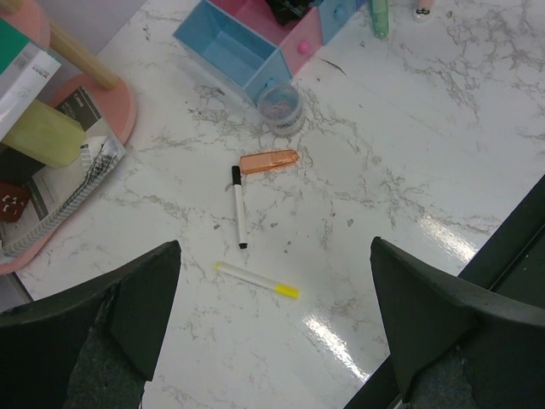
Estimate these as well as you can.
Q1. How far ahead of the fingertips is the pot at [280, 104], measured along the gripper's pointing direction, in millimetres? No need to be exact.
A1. 327

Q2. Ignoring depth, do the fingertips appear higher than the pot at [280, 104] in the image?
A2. no

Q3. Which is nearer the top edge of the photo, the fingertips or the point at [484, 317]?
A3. the fingertips

